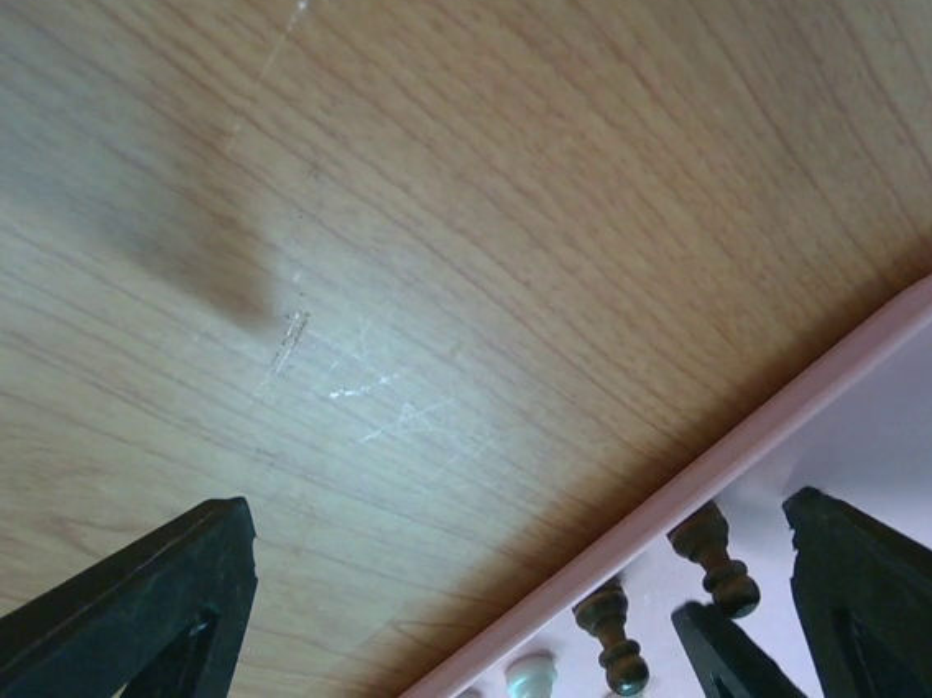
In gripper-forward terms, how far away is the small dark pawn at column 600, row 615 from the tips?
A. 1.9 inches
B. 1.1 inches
A
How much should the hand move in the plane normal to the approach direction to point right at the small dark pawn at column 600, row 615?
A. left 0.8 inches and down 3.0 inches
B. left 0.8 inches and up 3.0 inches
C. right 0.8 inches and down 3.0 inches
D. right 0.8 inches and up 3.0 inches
C
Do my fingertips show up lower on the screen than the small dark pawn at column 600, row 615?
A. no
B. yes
A
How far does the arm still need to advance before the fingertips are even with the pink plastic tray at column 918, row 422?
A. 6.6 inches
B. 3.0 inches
B
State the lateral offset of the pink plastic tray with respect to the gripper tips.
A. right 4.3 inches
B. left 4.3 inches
A
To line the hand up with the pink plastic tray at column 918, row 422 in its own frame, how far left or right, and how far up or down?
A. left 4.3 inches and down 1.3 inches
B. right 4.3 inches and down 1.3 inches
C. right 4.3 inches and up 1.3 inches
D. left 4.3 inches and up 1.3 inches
B
